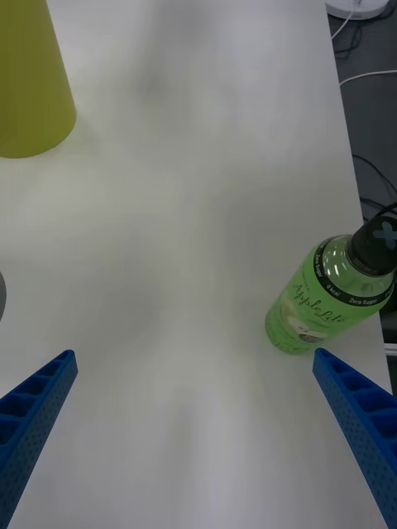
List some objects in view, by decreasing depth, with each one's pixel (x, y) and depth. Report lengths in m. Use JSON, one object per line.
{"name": "black cable", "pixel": [356, 36], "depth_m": 1.878}
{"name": "black cable", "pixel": [368, 202], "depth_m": 1.375}
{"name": "yellow-green cylinder", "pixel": [37, 108], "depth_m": 0.430}
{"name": "green bottle", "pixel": [343, 281], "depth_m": 0.215}

